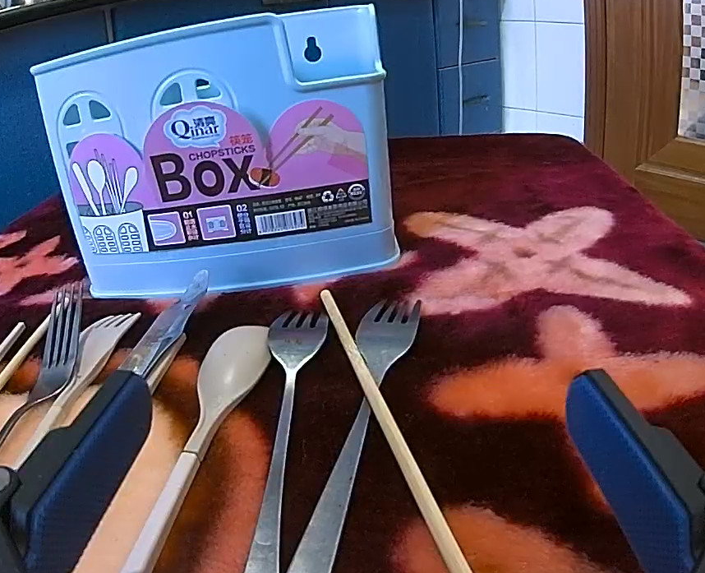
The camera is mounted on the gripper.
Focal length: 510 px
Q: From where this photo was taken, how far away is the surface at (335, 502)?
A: 138 millimeters
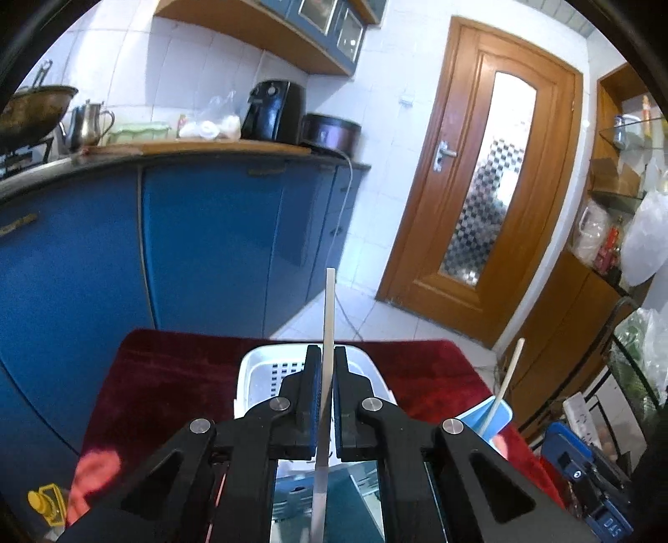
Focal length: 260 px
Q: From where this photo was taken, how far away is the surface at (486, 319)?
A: 1368 millimeters
